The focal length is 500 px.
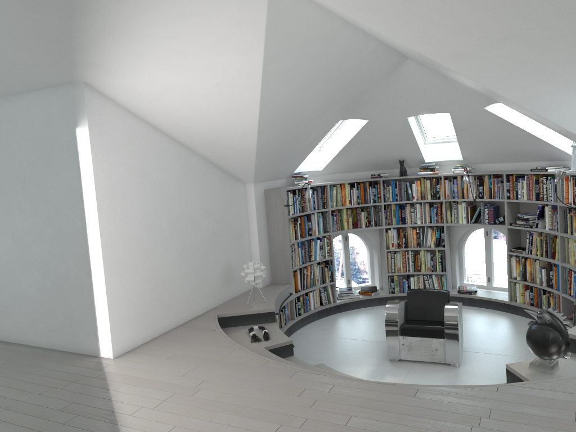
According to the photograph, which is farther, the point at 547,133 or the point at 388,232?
the point at 388,232

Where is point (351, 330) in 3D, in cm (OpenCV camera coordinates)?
(89, 182, 702)

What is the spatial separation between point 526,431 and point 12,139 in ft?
16.9

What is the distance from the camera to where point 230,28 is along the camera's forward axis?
3.51 meters

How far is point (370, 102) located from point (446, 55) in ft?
9.96

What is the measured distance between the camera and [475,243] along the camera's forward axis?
28600mm

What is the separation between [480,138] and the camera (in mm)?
7038

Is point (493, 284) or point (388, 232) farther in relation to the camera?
point (493, 284)

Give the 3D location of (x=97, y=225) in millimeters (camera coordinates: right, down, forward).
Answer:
(-1779, 226, 4659)

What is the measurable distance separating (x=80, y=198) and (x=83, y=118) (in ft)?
2.47

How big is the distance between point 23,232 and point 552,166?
6.44 metres

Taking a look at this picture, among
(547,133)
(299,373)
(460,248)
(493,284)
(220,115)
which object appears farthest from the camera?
(493,284)

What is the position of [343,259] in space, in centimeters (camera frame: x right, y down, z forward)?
(176, 186, 1586)

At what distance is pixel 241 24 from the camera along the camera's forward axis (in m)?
3.45

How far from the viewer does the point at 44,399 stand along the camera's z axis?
3996 millimetres

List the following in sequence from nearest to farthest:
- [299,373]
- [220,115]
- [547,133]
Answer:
[299,373] → [220,115] → [547,133]

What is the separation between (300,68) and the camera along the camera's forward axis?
4.40m

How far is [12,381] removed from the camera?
4.40 m

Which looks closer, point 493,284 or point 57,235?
point 57,235

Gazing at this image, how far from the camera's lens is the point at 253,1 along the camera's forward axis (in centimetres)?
321

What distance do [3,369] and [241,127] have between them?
324 cm

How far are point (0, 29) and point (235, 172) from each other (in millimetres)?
3237

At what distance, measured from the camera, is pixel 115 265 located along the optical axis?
4.81m
